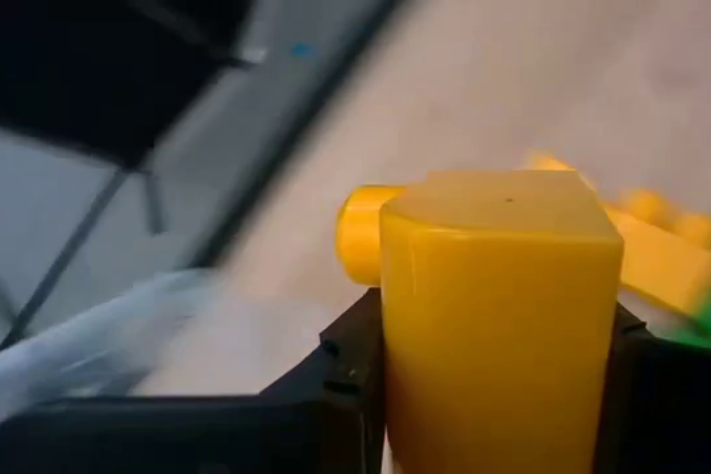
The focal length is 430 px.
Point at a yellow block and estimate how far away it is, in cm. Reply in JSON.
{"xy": [500, 242], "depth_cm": 6.6}
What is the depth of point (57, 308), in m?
1.673
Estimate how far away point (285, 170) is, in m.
0.372
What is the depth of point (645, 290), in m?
0.248
